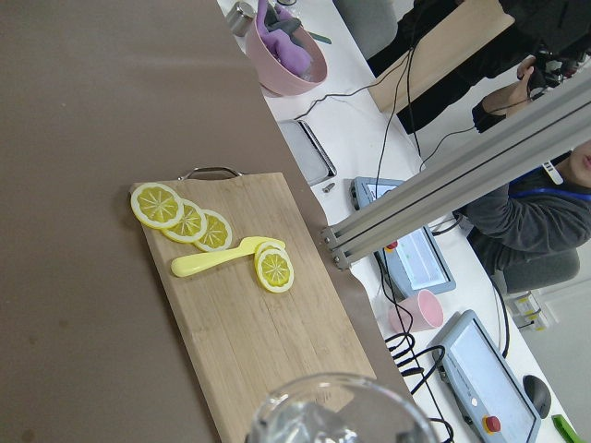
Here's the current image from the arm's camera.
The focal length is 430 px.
> Quick one: is the cup at pixel (423, 306) under 3 centimetres wide? (Y/N)
N
> How long does the cup at pixel (423, 306) measure from end to end?
10.1 centimetres
